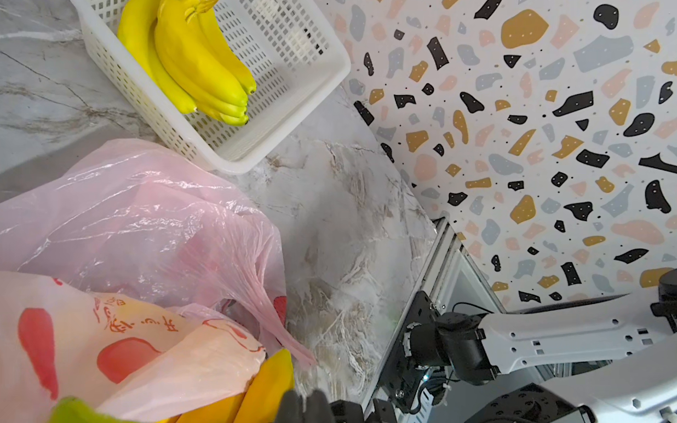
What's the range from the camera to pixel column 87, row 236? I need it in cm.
The z-distance from the camera to pixel column 87, row 236 is 36.0 cm.
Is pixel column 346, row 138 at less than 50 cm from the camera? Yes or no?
no
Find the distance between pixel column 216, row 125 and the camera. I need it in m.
From the lens, pixel column 216, row 125 is about 0.501 m away.
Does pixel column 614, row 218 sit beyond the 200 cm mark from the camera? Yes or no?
no
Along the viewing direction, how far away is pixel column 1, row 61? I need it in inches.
In this image, the depth of pixel column 1, row 61 is roughly 13.8 in.
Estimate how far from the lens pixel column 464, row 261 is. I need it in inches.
Relative to the camera, pixel column 464, row 261 sits at a depth of 34.2 in.
